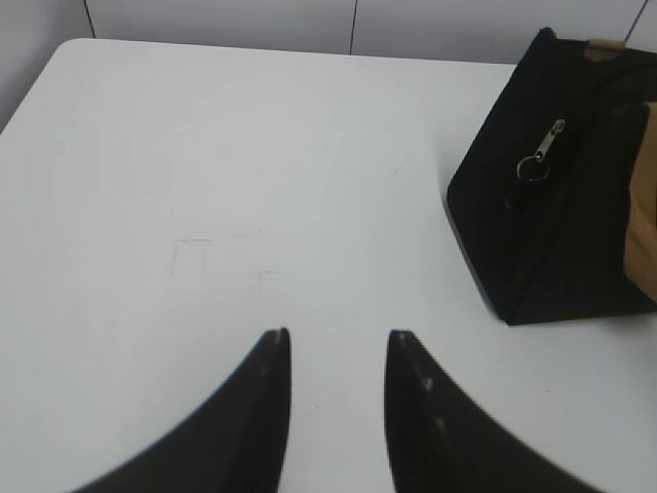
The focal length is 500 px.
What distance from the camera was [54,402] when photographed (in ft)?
1.165

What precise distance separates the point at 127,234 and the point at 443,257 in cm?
28.6

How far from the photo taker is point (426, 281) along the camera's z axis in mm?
437

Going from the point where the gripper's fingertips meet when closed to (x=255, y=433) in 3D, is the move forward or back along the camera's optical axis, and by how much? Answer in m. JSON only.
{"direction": "back", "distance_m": 0.043}

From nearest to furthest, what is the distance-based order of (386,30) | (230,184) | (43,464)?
1. (43,464)
2. (230,184)
3. (386,30)

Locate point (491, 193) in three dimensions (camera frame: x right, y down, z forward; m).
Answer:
(0.132, -0.029, 0.412)

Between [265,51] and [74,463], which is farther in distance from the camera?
[265,51]

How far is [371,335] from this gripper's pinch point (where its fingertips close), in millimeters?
289

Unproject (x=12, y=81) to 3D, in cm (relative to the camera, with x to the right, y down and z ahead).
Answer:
(-37.5, -17.6, 60.5)

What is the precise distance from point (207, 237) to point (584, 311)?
322mm

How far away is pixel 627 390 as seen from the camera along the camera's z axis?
1.215ft

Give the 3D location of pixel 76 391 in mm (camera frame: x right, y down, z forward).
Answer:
(-178, 115, 361)

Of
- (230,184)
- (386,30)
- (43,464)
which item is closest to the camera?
(43,464)

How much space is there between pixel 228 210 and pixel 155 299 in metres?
0.113

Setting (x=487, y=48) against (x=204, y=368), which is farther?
(x=487, y=48)

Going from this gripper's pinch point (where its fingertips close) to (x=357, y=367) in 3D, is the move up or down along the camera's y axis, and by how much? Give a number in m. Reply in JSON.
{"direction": "down", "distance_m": 0.073}

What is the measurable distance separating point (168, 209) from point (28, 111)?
0.244 metres

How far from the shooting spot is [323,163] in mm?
535

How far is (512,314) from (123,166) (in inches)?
15.67

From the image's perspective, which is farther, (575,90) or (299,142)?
(299,142)

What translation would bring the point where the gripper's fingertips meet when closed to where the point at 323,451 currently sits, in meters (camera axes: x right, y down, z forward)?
(-0.005, 0.119, 0.226)

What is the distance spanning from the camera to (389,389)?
0.110m

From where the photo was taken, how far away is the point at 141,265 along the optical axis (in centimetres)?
43.6

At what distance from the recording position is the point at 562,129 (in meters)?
0.334

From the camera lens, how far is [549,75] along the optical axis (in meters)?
0.350

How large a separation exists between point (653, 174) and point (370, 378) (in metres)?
0.234

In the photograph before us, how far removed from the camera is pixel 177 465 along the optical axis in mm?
67
